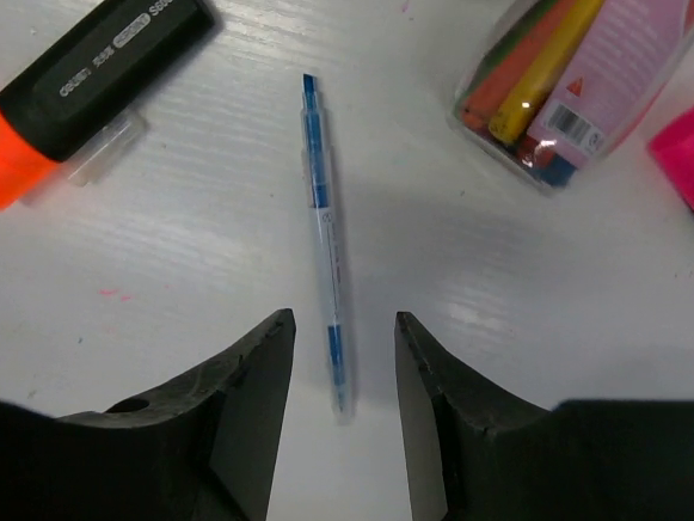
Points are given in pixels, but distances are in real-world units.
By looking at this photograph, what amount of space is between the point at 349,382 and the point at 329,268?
0.06 m

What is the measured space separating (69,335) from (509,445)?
0.21 meters

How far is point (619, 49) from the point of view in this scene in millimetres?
113

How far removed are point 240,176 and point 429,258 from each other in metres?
0.08

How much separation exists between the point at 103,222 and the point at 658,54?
7.46 inches

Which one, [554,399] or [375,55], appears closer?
[375,55]

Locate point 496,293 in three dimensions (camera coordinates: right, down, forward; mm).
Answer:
(60, 13, 187)

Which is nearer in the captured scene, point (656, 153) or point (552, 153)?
point (552, 153)

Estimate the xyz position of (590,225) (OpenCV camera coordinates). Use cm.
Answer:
(9.3, -1.3, 17.5)

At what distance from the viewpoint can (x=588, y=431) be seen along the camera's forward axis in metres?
0.03

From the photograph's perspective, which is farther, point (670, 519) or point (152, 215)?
point (152, 215)

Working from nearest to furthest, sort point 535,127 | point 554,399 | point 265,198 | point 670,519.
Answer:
point 670,519 < point 535,127 < point 265,198 < point 554,399

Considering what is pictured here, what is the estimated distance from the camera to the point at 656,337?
0.19 m

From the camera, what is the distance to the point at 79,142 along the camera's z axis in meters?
0.16

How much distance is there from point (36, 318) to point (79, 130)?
0.296 feet

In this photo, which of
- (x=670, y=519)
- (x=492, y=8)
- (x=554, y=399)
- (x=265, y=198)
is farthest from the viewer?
(x=554, y=399)

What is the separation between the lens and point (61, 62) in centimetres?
14.8

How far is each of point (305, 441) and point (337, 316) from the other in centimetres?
6.9

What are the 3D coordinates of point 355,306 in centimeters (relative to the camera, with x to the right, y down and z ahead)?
(0.4, 1.9, 19.2)

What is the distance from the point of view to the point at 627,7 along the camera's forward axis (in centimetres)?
11.0

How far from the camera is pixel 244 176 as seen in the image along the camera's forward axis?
0.569 feet

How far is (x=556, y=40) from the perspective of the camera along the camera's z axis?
0.12 meters

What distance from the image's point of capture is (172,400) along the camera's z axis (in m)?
0.08
